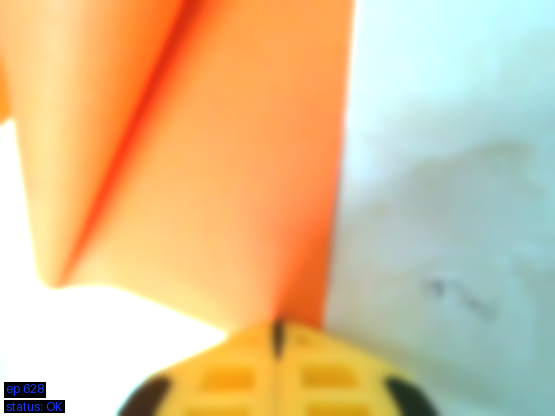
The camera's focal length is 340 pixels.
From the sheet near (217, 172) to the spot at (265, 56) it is 3 centimetres.
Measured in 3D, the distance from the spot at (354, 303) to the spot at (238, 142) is 5 centimetres.
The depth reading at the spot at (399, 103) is 6 centimetres.
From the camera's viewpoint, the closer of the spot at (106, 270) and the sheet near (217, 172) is the sheet near (217, 172).
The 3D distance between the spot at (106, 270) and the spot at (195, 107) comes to 7 centimetres.
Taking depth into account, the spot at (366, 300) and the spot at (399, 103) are 4 centimetres apart.
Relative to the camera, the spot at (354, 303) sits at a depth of 8 centimetres.
